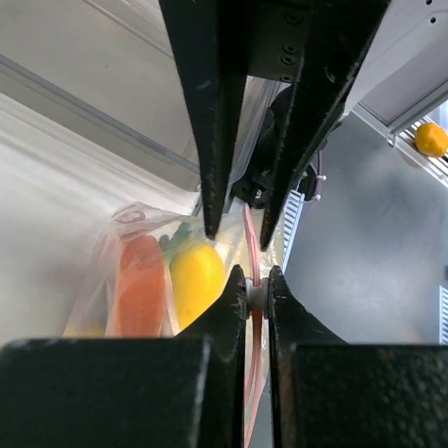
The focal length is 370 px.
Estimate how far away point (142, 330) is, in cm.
22.5
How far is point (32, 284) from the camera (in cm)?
36.5
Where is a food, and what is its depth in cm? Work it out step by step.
Pixel: (431, 137)
Opposite edges: (416, 132), (447, 148)
Size in the image = sqrt((447 - 416)^2 + (148 - 132)^2) = 35 px
Real size ≈ 7.9 cm
Depth = focal length * real size / size in the image = 370 * 7.9 / 35 = 83.5 cm
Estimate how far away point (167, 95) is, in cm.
54.5
